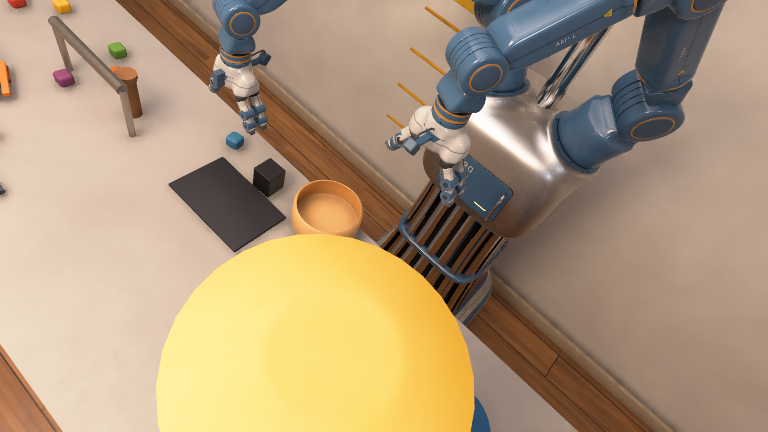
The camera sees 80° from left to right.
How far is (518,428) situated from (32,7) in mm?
1548

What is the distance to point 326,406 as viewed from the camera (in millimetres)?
331

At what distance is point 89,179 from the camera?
3.100 ft

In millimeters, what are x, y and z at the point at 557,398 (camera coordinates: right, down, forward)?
(673, 708, 1769)

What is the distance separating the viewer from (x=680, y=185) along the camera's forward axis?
1302 millimetres

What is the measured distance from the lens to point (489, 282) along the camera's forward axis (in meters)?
1.779

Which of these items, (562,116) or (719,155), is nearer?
(562,116)

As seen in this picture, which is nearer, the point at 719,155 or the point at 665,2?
the point at 665,2

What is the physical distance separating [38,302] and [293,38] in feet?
5.315

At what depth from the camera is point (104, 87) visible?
109.9 centimetres

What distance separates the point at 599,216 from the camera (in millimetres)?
1518

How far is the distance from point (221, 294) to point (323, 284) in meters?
0.084

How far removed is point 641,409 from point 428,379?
5.970 ft

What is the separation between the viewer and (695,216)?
1318 mm

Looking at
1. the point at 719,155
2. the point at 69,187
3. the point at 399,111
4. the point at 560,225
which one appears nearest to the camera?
the point at 69,187

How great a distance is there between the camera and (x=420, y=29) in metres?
1.611

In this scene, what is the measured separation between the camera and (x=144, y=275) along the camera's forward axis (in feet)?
2.817

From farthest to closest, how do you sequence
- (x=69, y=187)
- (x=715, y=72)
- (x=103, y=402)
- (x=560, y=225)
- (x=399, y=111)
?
(x=399, y=111), (x=560, y=225), (x=715, y=72), (x=69, y=187), (x=103, y=402)

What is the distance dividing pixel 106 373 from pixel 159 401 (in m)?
0.524

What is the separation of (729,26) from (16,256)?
1.566 metres

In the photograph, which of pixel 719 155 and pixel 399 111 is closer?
pixel 719 155

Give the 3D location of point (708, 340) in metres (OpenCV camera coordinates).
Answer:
(1.056, 0.405, 1.484)

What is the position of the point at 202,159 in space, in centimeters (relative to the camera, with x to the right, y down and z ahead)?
(-41.9, -13.0, 105.2)
